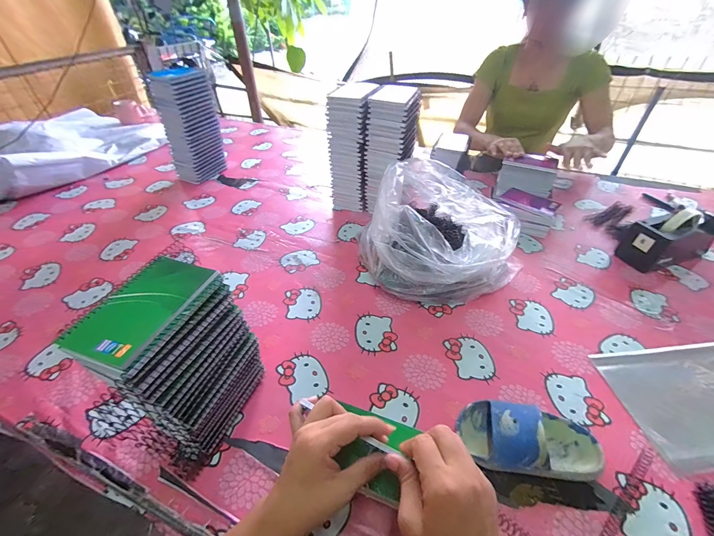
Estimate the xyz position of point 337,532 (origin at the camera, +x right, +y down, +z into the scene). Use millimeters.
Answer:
(-22, 300, 358)

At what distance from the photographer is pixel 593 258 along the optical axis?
72.6 centimetres

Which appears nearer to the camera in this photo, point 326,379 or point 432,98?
point 326,379

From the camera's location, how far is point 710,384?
0.491 m

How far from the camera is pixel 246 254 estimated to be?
73.1cm

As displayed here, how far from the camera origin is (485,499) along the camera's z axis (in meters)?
0.240

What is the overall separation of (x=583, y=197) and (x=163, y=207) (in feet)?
3.966

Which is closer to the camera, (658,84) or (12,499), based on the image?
(12,499)

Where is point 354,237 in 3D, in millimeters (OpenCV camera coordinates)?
(-7, -76, 780)

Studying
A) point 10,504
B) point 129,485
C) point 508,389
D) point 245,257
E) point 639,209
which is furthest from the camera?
point 10,504

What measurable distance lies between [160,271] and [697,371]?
80.2 centimetres

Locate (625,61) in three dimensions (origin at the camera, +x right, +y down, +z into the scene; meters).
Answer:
(1.100, -0.843, 1.289)

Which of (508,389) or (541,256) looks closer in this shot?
(508,389)

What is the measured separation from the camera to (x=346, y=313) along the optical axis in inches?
23.49

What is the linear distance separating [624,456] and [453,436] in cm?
32.0

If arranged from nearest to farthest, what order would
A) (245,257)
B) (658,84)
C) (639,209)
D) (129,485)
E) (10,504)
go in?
(129,485), (245,257), (639,209), (10,504), (658,84)

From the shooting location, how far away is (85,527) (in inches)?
44.74

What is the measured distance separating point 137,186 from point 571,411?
3.974 feet

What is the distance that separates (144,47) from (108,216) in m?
1.269

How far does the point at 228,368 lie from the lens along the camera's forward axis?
400mm

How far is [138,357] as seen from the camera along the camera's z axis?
279 millimetres

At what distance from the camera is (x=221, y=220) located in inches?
33.21

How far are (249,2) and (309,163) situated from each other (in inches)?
65.83
